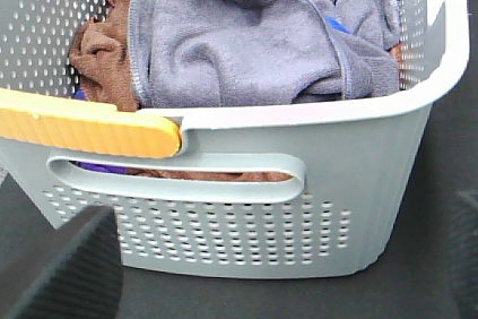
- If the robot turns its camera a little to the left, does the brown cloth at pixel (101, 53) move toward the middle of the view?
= yes
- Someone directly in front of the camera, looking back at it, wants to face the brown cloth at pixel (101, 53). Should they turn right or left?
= right
